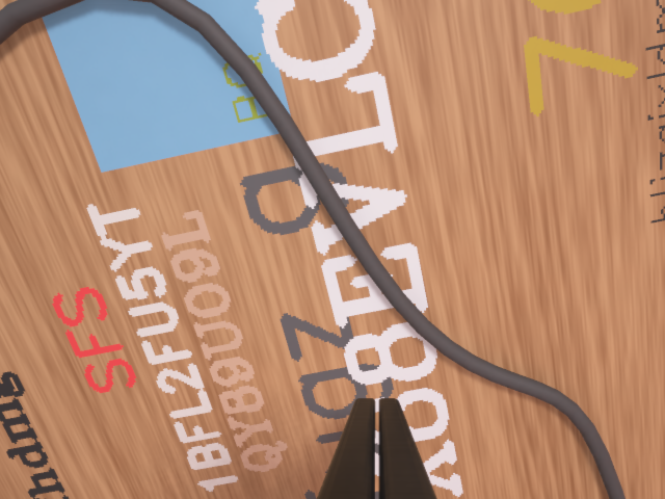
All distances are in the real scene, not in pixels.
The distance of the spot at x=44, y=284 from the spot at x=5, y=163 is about 1.3 in.
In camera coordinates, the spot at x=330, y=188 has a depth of 5.1 in.
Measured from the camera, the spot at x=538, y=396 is 5.7 in away.
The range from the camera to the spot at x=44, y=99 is 5.1 in.
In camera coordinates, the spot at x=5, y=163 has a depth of 5.4 in.
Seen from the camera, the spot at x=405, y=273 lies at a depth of 5.5 in.
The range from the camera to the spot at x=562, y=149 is 4.9 in.
